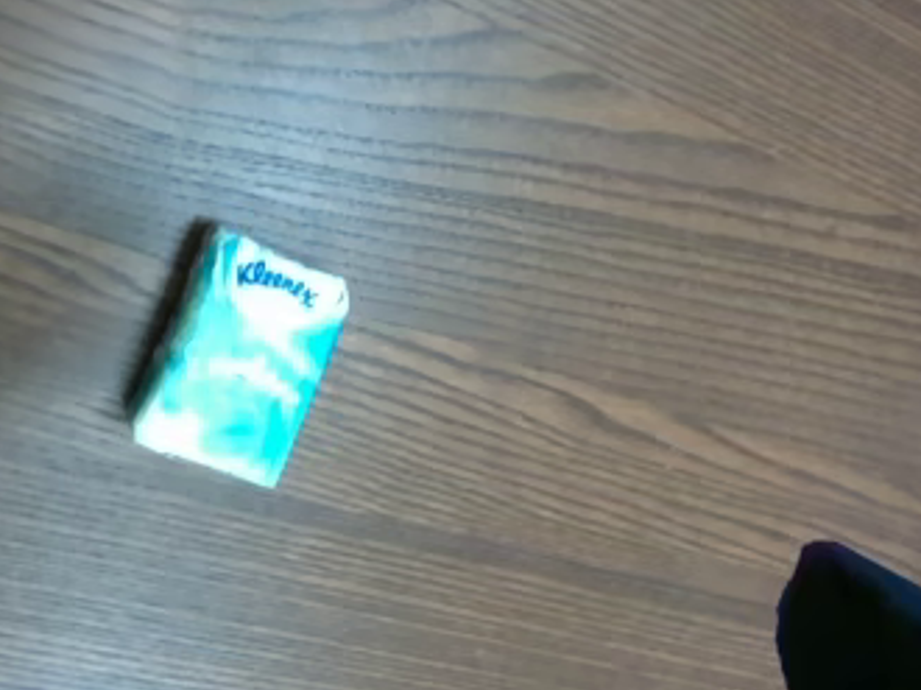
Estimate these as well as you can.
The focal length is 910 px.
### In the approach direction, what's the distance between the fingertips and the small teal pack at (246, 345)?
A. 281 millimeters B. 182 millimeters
B

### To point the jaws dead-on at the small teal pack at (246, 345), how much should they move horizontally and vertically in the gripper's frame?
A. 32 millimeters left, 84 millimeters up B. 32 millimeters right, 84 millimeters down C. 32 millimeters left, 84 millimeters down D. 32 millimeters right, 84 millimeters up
C

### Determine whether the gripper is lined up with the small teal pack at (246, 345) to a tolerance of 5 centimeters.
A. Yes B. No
B

